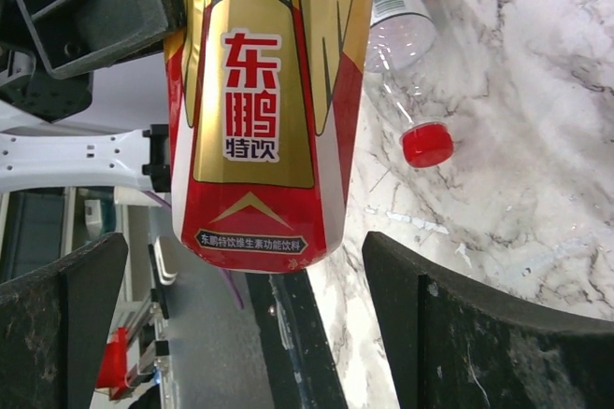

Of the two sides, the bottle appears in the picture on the right.
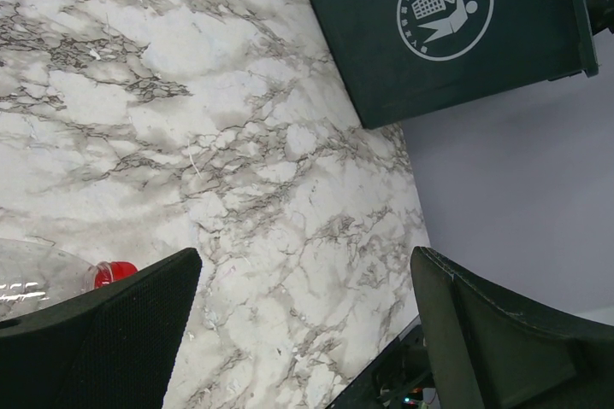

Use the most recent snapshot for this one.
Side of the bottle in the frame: left.
